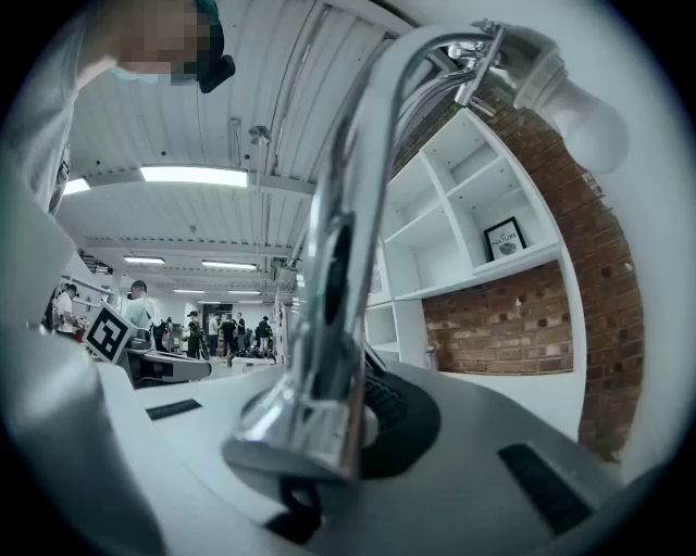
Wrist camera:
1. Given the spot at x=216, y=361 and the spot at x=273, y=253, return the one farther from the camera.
the spot at x=216, y=361
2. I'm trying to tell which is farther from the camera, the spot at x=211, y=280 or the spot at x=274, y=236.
the spot at x=211, y=280
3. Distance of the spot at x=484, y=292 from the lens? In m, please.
0.65 meters
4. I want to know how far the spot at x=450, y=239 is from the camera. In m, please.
0.76 meters
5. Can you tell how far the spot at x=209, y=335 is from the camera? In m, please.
4.28 meters
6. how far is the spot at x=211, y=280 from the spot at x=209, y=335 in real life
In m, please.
2.00 meters
